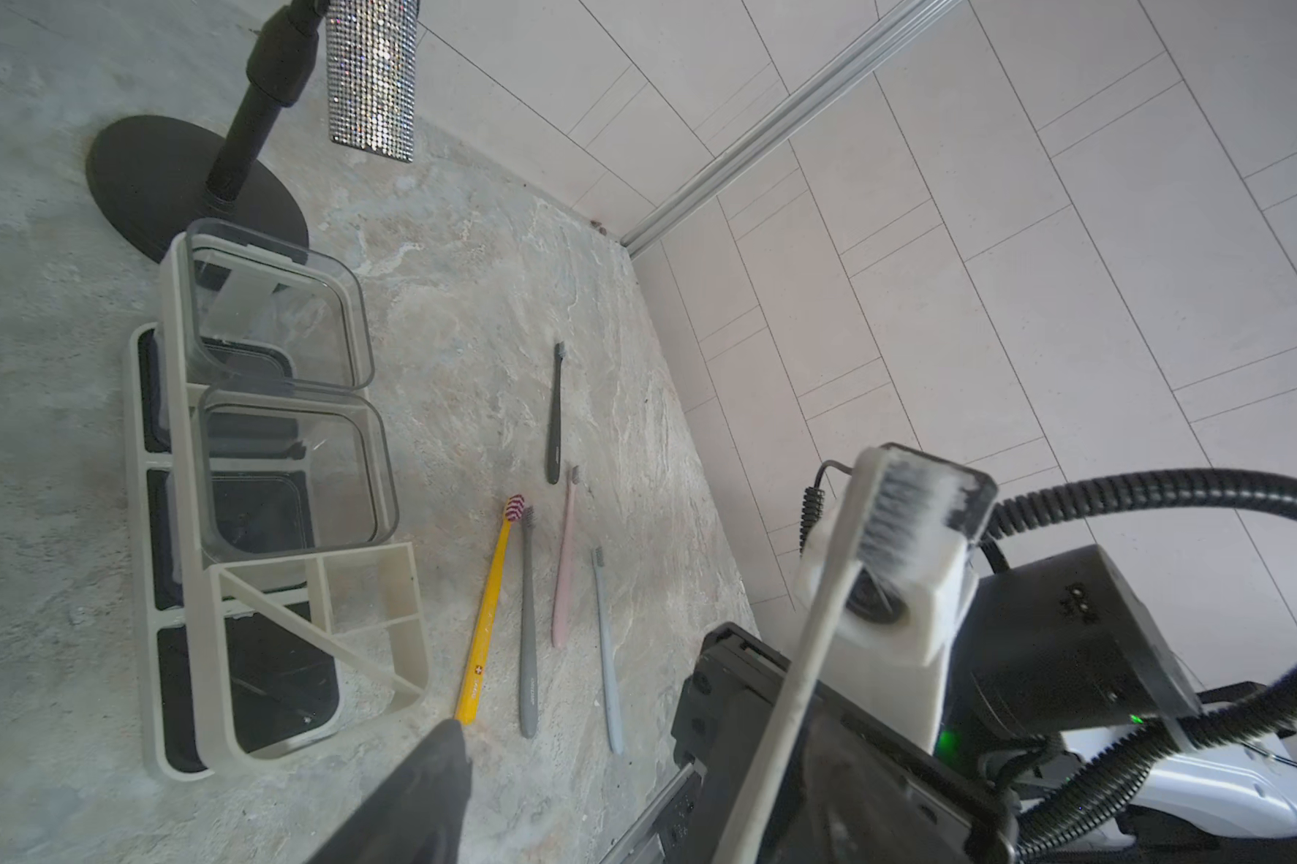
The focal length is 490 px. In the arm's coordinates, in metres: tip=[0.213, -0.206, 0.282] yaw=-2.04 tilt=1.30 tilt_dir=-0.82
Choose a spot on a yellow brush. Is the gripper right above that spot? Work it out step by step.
Yellow brush: pixel (471, 690)
Going straight down, the gripper lands at: (196, 809)
Error right in the image ≈ 0.128 m
Error up in the image ≈ 0.072 m
Image right, in the arm's axes = (cos(yaw), sin(yaw)) = (cos(-2.04), sin(-2.04)) = (-0.452, -0.892)
Image up, in the arm's axes = (-sin(yaw), cos(yaw)) = (0.892, -0.452)
Move = error right · image right + error up · image up = 0.128 · (-0.452, -0.892) + 0.072 · (0.892, -0.452) = (0.006, -0.147) m
New position = tip + move = (0.213, -0.206) + (0.006, -0.147) = (0.219, -0.353) m
Length of the move = √(0.006² + (-0.147)²) = 0.147 m
Lined up (within 0.02 m)? 0.147 ≥ 0.02, so no
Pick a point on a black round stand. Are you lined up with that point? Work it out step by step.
Black round stand: pixel (149, 163)
Going straight down, the gripper lands at: (196, 809)
Error right in the image ≈ -0.166 m
Error up in the image ≈ 0.295 m
Image right, in the arm's axes = (cos(yaw), sin(yaw)) = (cos(-2.04), sin(-2.04)) = (-0.452, -0.892)
Image up, in the arm's axes = (-sin(yaw), cos(yaw)) = (0.892, -0.452)
Move = error right · image right + error up · image up = -0.166 · (-0.452, -0.892) + 0.295 · (0.892, -0.452) = (0.338, 0.015) m
New position = tip + move = (0.213, -0.206) + (0.338, 0.015) = (0.551, -0.191) m
Length of the move = √(0.338² + 0.015²) = 0.338 m
Lined up (within 0.02 m)? 0.338 ≥ 0.02, so no
